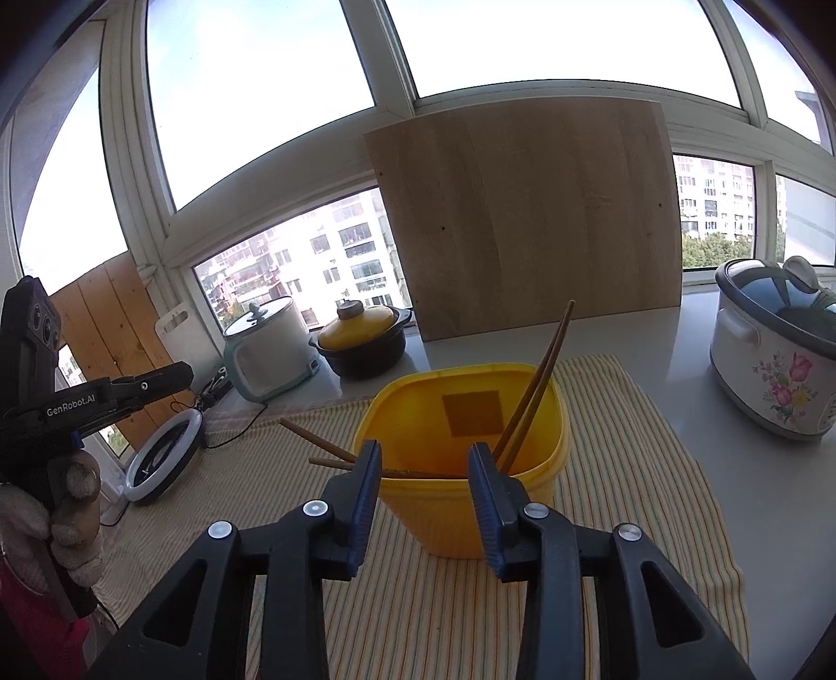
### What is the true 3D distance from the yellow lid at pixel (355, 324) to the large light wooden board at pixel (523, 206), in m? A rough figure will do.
That's roughly 0.35 metres.

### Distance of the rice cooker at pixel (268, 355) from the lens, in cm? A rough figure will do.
Somewhere near 56 centimetres.

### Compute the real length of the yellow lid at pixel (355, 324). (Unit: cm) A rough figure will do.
I'd say 14 centimetres.

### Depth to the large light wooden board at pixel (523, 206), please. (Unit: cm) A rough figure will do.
Looks like 47 centimetres.

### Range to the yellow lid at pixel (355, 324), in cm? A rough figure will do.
The yellow lid at pixel (355, 324) sits about 54 centimetres away.

